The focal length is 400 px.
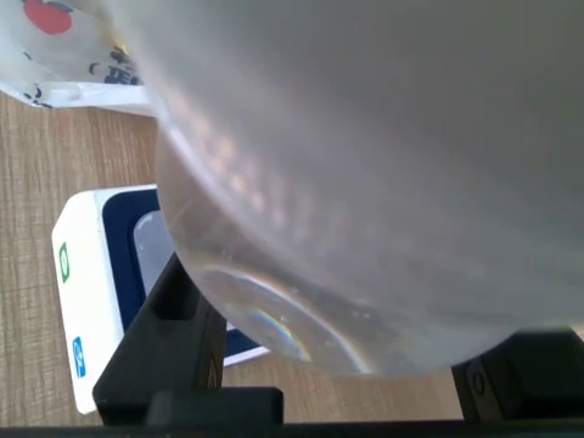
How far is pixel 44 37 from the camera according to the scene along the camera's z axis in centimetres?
25.3

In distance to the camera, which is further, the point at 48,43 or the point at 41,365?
the point at 48,43

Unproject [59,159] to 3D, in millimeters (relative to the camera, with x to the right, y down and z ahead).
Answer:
(-139, -35, 235)

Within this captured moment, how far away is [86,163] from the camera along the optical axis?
24.3cm

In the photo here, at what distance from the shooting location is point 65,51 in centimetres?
25.7

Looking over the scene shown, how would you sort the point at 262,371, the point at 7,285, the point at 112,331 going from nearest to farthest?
the point at 112,331, the point at 7,285, the point at 262,371

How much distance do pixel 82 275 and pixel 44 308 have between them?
0.156 feet

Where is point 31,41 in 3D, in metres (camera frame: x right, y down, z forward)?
(-0.162, -0.110, 0.243)

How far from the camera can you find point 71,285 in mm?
183

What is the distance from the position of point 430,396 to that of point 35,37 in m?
0.38

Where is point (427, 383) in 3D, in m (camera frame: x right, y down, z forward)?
(0.109, 0.133, 0.319)

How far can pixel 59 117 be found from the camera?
0.803 feet

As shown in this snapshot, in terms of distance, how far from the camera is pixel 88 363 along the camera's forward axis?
16.9 cm

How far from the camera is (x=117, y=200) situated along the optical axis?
0.18m

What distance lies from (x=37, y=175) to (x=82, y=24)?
12.0 centimetres

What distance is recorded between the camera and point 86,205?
179 millimetres

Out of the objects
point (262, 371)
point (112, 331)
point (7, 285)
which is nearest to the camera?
point (112, 331)

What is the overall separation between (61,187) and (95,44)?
112 mm

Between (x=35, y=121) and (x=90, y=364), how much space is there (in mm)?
155

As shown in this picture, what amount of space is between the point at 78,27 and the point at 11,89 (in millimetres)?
109

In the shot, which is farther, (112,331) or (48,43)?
(48,43)

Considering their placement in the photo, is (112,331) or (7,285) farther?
(7,285)

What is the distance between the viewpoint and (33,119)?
235 mm
